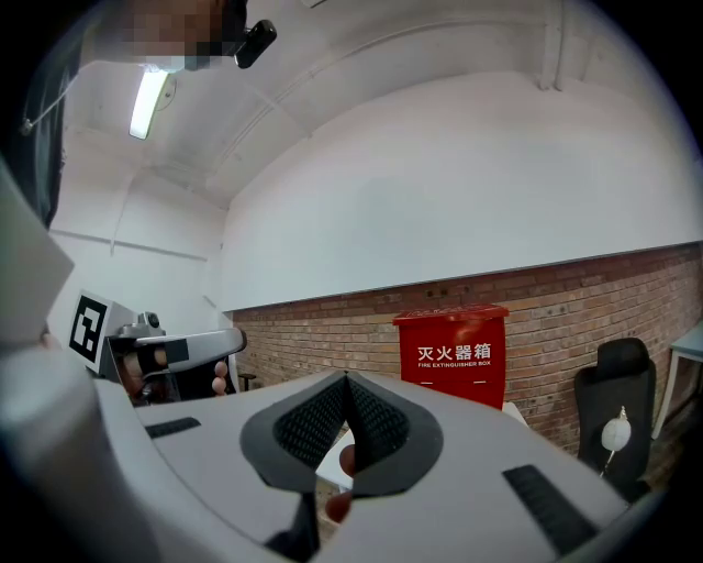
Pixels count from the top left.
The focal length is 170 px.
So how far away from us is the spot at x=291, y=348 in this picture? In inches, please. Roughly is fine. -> The camera is 53 inches from the spot at x=291, y=348.
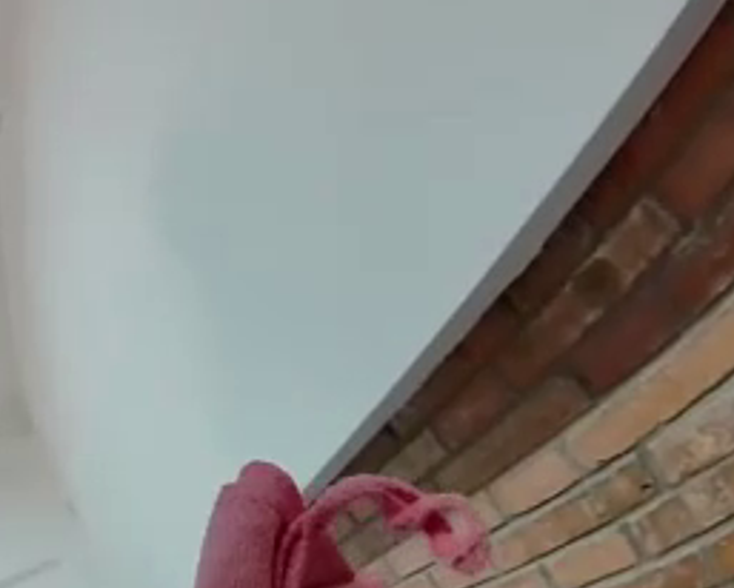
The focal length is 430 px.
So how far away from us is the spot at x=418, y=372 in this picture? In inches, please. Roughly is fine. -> The camera is 18 inches from the spot at x=418, y=372.
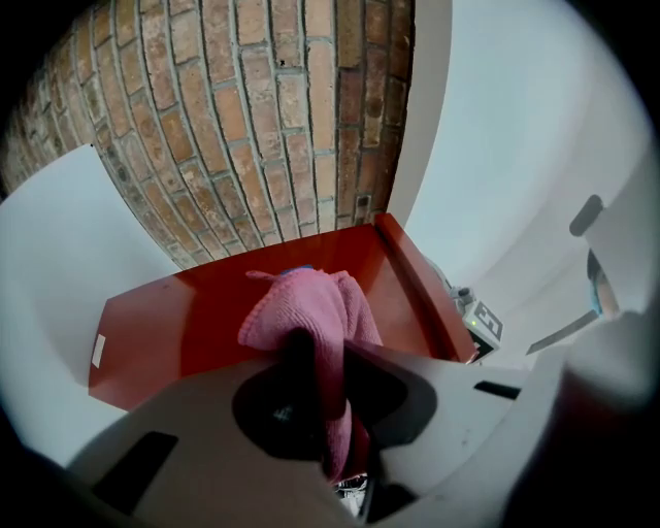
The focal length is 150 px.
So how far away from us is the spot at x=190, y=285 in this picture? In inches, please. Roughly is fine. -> The camera is 6 inches from the spot at x=190, y=285.
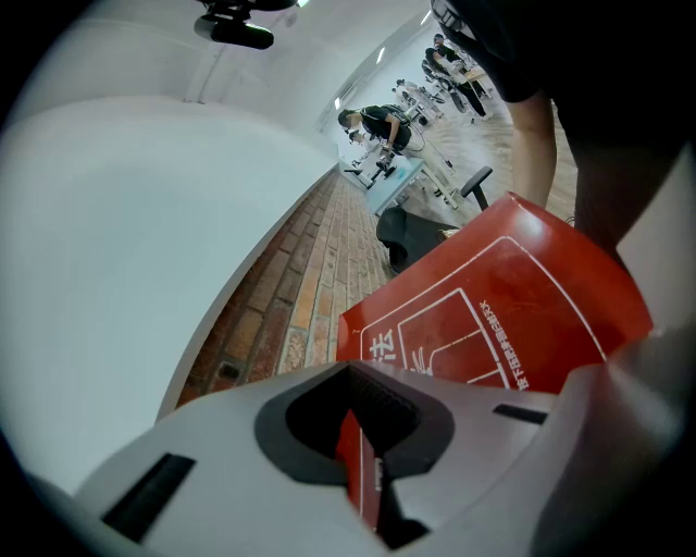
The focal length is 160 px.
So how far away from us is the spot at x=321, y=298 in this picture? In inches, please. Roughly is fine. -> The camera is 20 inches from the spot at x=321, y=298.
